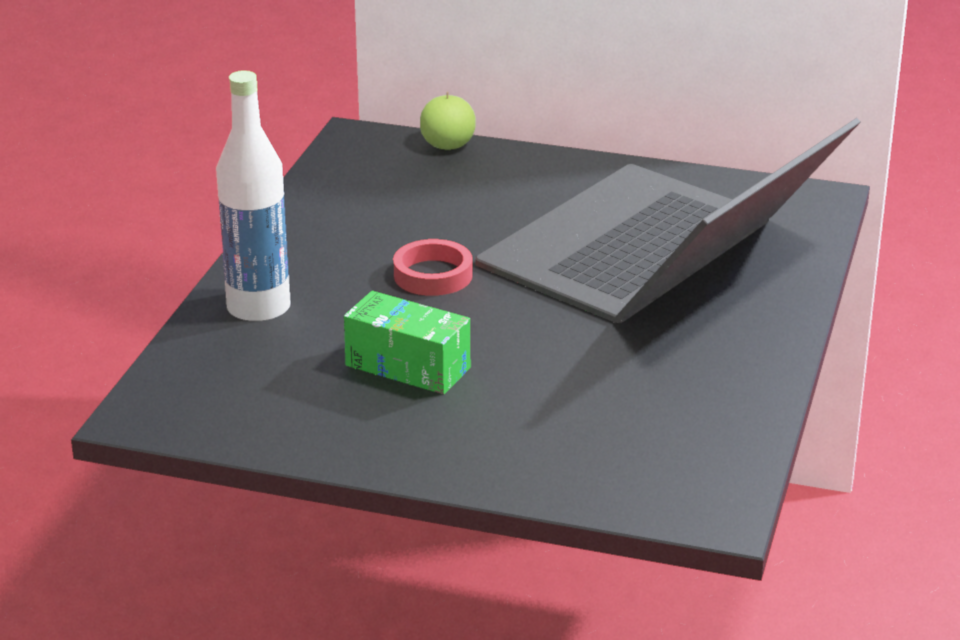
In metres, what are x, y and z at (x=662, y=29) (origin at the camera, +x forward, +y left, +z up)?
(2.875, -0.255, 0.405)

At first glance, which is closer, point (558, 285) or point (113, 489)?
point (558, 285)

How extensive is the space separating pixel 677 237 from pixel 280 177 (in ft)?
1.734

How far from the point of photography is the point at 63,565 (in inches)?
119.38

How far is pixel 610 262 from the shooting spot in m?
2.550

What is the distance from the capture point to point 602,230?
262.1 cm

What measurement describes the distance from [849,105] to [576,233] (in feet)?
1.618

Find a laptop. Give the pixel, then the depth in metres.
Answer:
(638, 234), 2.610 metres

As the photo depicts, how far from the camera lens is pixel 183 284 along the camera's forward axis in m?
3.725

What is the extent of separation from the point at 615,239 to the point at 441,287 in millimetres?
246

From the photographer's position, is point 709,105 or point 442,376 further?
point 709,105

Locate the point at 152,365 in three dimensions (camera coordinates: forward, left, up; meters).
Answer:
(2.376, 0.378, -0.052)

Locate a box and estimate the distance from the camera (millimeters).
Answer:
[407,342], 2311 millimeters

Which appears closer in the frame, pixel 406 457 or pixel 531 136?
pixel 406 457

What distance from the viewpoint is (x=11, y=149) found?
13.738 ft

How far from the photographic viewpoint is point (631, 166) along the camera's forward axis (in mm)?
2772

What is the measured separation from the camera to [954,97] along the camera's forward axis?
438.2 cm

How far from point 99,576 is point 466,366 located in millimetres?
905

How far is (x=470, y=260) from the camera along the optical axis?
2533 millimetres
